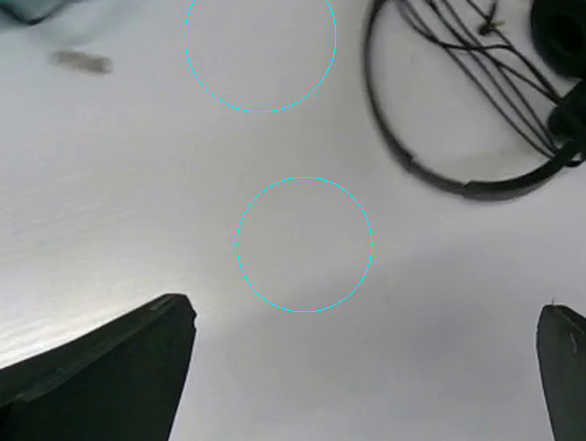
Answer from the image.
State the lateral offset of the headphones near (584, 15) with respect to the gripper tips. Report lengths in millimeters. 129 mm to the right
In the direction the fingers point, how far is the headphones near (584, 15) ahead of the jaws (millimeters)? 286 mm
